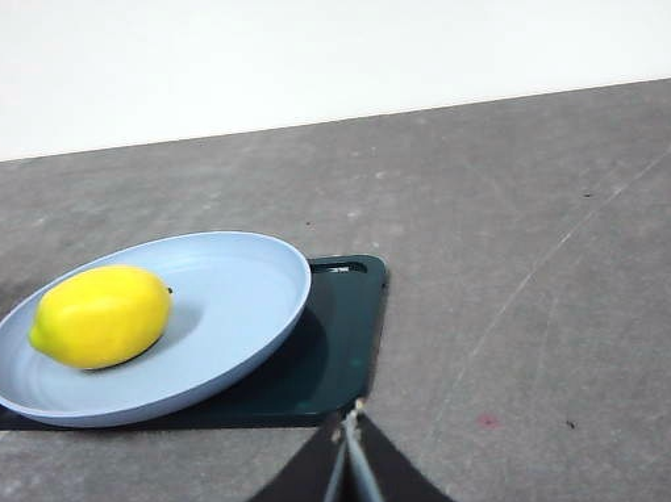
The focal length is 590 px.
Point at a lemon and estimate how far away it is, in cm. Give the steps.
Location: (104, 314)
Edge pixels: (79, 275), (122, 362)
Size in the image = sqrt((122 - 79)**2 + (362 - 275)**2) = 97 px
Actual size ~ 5.7 cm
Depth = focal length * actual size / size in the image = 590 * 5.7 / 97 = 34.7 cm
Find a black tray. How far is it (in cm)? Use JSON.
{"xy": [315, 377], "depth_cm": 33.1}
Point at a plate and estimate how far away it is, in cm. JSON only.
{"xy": [238, 283], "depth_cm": 41.8}
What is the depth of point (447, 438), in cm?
28.6
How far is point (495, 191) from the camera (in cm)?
50.3
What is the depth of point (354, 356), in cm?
33.8
